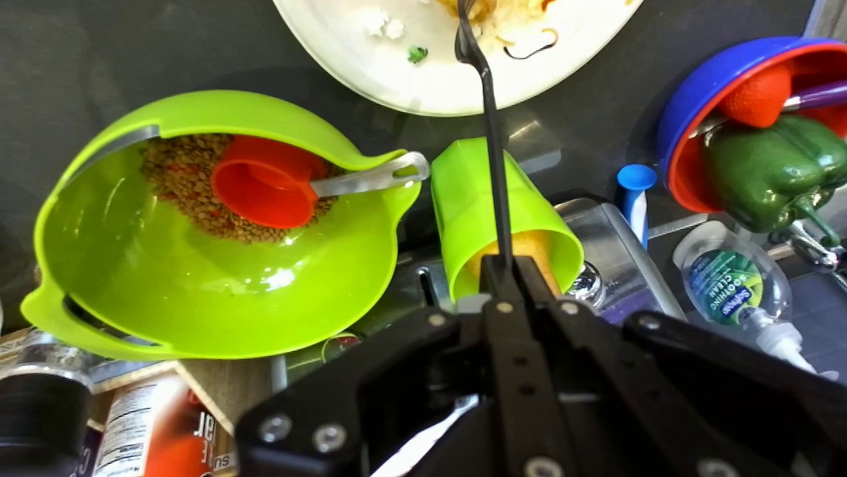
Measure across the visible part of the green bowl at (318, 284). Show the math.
Actual size ~ 18.0 cm
Opposite edges: (56, 183), (384, 290)
Size in pixels = sqrt((384 - 56)**2 + (290 - 183)**2) = 345 px
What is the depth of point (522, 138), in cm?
36.3
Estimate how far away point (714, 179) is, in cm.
36.4
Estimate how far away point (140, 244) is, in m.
0.31
